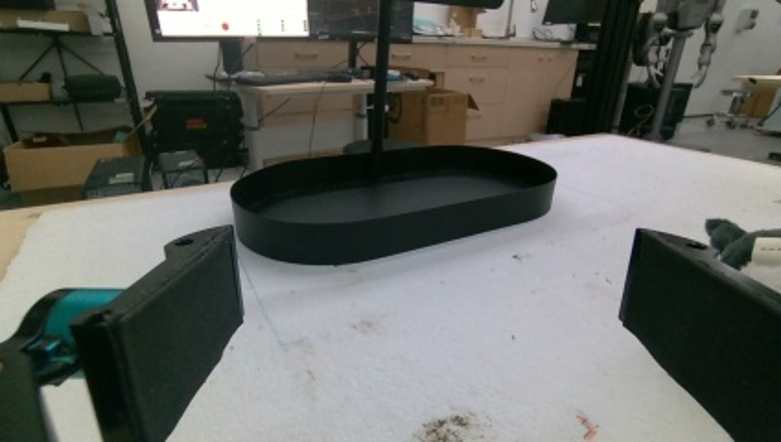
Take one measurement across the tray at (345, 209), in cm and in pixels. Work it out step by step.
Actual size ≈ 25.8 cm
Opposite edges: (236, 222), (554, 182)
Size in pixels = √((554 − 236)² + (222 − 182)²) = 321 px
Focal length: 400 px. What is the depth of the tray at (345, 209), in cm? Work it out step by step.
Distance = focal length × actual size / size in pixels = 400 × 25.8 / 321 = 32.1 cm
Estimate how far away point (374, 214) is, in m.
0.347
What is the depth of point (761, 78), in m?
3.527
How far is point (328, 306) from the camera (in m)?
0.225
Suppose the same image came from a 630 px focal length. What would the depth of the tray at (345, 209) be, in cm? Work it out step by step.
Distance = focal length × actual size / size in pixels = 630 × 25.8 / 321 = 50.6 cm
